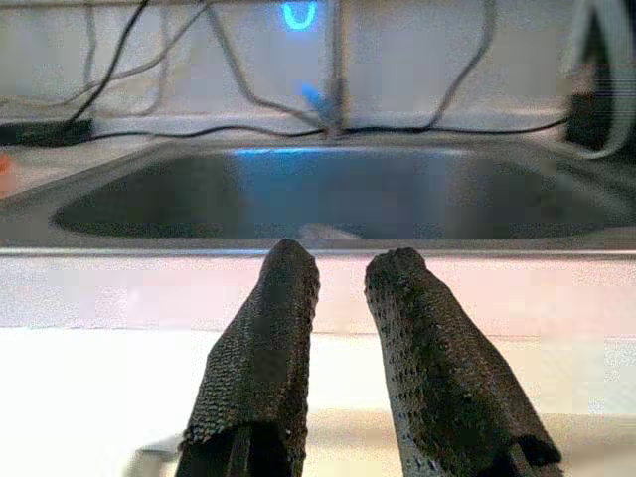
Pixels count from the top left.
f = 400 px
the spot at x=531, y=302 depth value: 0.159 m.
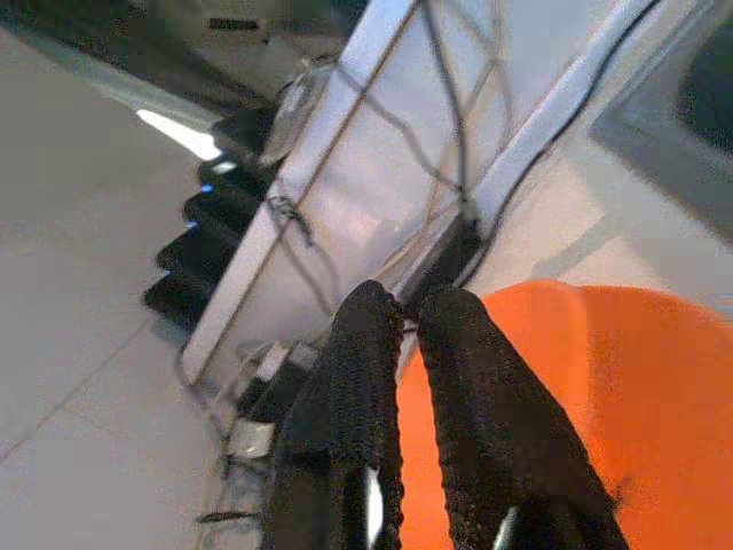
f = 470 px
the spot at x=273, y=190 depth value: 0.558 m.
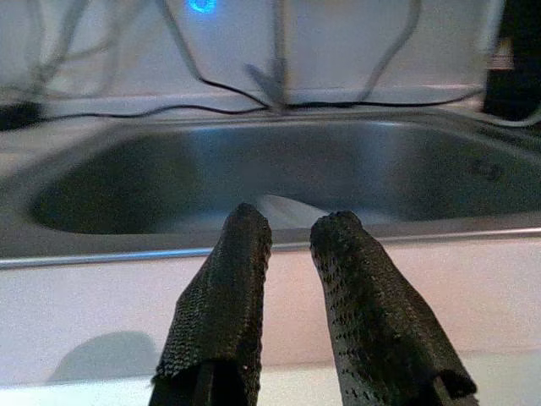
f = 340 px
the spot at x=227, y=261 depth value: 0.072 m.
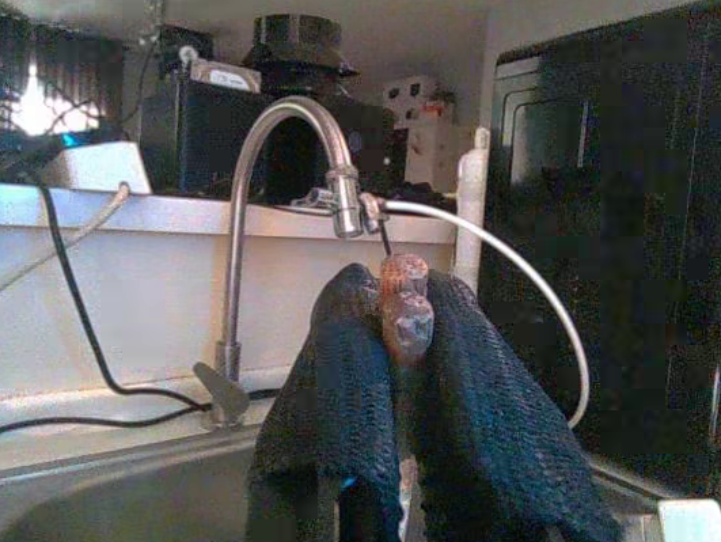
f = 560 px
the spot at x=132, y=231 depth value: 0.551 m.
